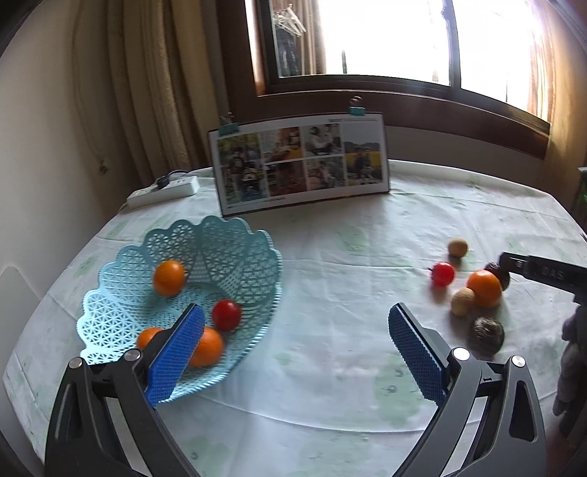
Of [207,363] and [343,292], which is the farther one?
[343,292]

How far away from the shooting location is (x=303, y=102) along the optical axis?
0.67m

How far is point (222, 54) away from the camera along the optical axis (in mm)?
598

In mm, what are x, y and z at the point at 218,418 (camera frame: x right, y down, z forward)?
(-59, 140, 134)

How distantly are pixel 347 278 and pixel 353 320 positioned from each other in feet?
0.17

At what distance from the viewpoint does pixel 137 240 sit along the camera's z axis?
342 mm

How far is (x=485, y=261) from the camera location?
228mm

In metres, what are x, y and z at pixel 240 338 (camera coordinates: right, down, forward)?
(-0.045, 0.085, 0.181)

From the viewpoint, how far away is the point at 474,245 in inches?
10.02

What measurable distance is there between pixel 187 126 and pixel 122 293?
0.65 m

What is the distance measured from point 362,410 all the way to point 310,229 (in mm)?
237

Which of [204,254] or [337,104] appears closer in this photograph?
[204,254]

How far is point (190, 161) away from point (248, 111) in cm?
27.2

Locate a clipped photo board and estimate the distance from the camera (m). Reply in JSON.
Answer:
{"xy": [301, 166], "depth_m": 0.359}

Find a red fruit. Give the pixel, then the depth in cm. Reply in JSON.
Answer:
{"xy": [226, 315], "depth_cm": 19.0}

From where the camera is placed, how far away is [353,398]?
14.2cm

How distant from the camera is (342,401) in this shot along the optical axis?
142mm

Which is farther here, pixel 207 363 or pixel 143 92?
pixel 143 92

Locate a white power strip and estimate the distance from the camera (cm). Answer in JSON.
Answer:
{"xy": [164, 191], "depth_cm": 45.2}

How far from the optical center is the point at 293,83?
2.392ft

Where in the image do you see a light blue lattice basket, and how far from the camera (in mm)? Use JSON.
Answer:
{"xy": [237, 254], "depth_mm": 251}
